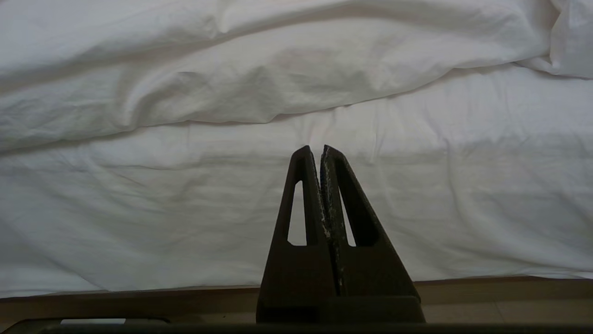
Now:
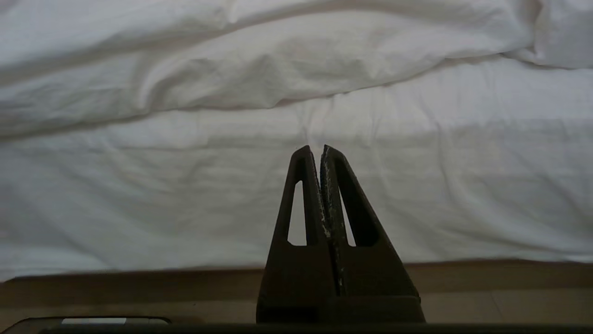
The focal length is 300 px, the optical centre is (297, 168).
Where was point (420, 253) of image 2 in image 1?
[426, 271]
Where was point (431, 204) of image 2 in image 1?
[438, 223]
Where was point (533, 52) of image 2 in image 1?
[549, 61]
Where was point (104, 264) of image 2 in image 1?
[92, 285]
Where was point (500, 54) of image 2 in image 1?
[512, 62]
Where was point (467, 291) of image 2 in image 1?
[471, 302]
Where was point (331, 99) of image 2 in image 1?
[332, 113]
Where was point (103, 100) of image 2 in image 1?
[84, 116]
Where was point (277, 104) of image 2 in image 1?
[273, 118]
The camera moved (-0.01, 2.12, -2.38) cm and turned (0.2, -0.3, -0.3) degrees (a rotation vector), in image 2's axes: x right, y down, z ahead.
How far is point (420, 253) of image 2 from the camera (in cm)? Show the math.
Same point in image 1: (426, 271)
Lens distortion: small
Corrected for the turn = (426, 271) rotated by (-0.2, 0.3, 0.3) degrees = (427, 273)
Disparity in y = 273 - 253 = 20 px
Pixels from centre = 273 - 168 = 105 px
Depth = (focal length * move down - pixels from centre * move ahead) / disparity = (300 * 2.12 - 105 * (-2.38)) / 20 = (636 - (-249.9)) / 20 = 885.9 / 20 = 44.3 cm
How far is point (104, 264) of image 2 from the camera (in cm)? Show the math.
Same point in image 1: (92, 285)
Lens distortion: small
Corrected for the turn = (92, 285) rotated by (-0.2, 0.3, 0.3) degrees = (93, 285)
Disparity in y = 285 - 264 = 21 px
Pixels from centre = 285 - 168 = 117 px
Depth = (focal length * move down - pixels from centre * move ahead) / disparity = (300 * 2.12 - 117 * (-2.38)) / 21 = (636 - (-278.46)) / 21 = 914.46 / 21 = 43.5 cm
